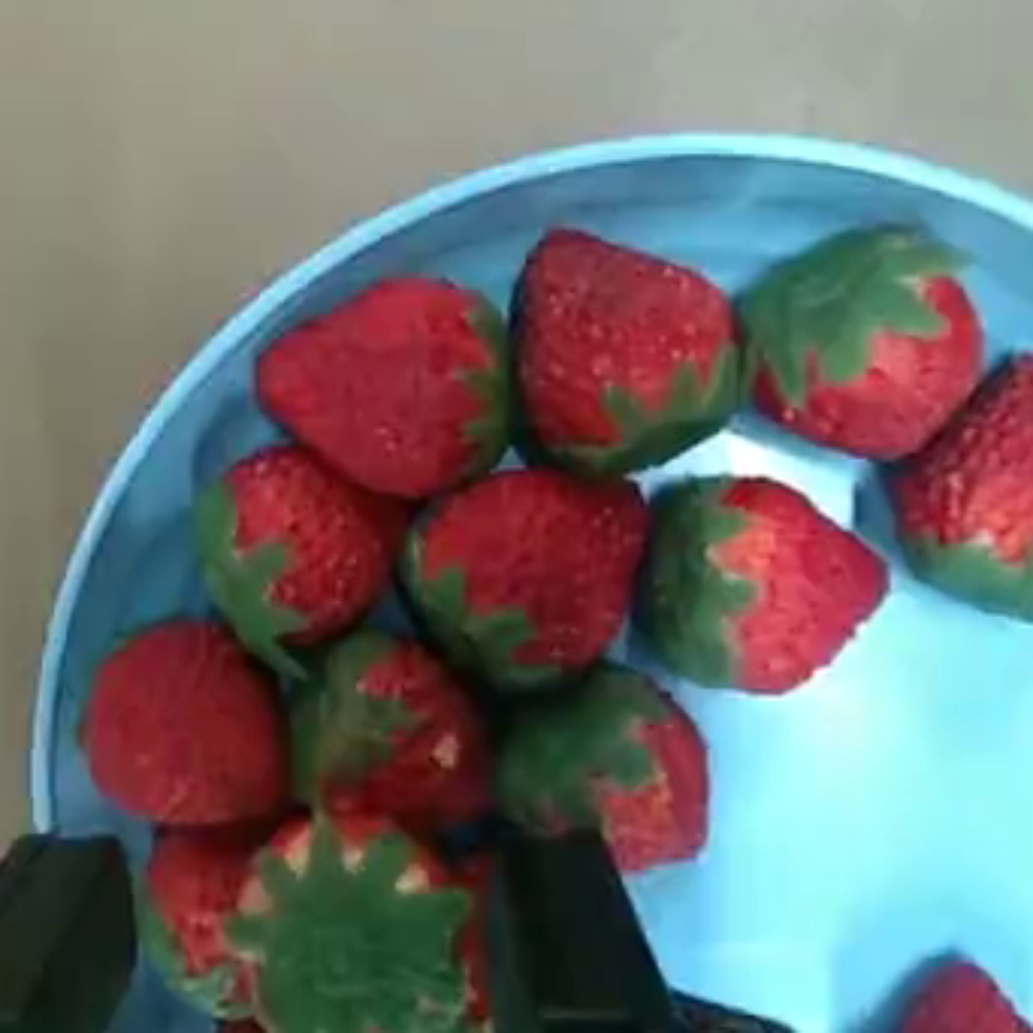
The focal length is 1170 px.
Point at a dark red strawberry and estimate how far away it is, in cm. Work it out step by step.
Location: (859, 327)
Edge pixels: (751, 361), (978, 329)
Size in pixels = √((978 − 751)² + (361 − 329)²) = 229 px
Actual size ≈ 2.9 cm
Depth = focal length × actual size ÷ size in pixels = 1170 × 2.9 ÷ 229 = 14.8 cm
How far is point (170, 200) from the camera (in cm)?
19.5
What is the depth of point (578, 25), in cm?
18.3
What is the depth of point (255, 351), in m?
0.173
